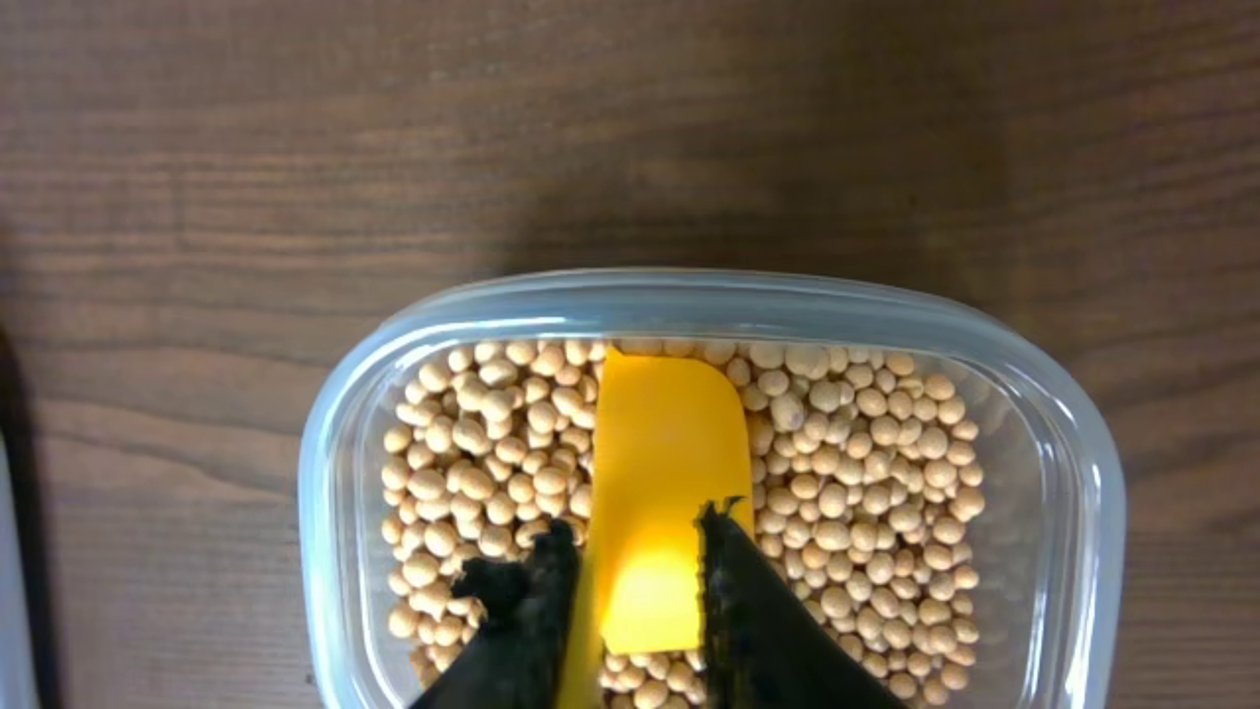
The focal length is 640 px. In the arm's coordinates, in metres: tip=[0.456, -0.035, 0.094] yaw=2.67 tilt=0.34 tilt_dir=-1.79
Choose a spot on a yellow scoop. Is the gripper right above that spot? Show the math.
Yellow scoop: at (672, 434)
Spot straight below the gripper: (632, 541)
Offset right in the picture ≈ 0.007 m
Offset up in the picture ≈ 0.016 m
Picture right, in the arm's axes = (cos(yaw), sin(yaw)) = (cos(2.67), sin(2.67)) = (-0.891, 0.454)
Picture up, in the arm's axes = (-sin(yaw), cos(yaw)) = (-0.454, -0.891)
Move = offset right × picture right + offset up × picture up = 0.007 × (-0.891, 0.454) + 0.016 × (-0.454, -0.891) = (-0.014, -0.011) m
New position = tip + move = (0.456, -0.035) + (-0.014, -0.011) = (0.442, -0.046) m
Length of the move = √((-0.014)² + (-0.011)²) = 0.018 m
Lined up (within 0.02 m)? 0.018 < 0.02, so yes
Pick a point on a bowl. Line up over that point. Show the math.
Bowl: at (1048, 532)
Spot straight below the gripper: (632, 541)
Offset right in the picture ≈ 0.080 m
Offset up in the picture ≈ -0.003 m
Picture right, in the arm's axes = (cos(yaw), sin(yaw)) = (cos(2.67), sin(2.67)) = (-0.891, 0.454)
Picture up, in the arm's axes = (-sin(yaw), cos(yaw)) = (-0.454, -0.891)
Move = offset right × picture right + offset up × picture up = 0.080 × (-0.891, 0.454) + (-0.003) × (-0.454, -0.891) = (-0.070, 0.039) m
New position = tip + move = (0.456, -0.035) + (-0.070, 0.039) = (0.386, 0.004) m
Length of the move = √((-0.070)² + 0.039²) = 0.080 m
Lined up already (within 0.02 m)? 0.080 ≥ 0.02, so no
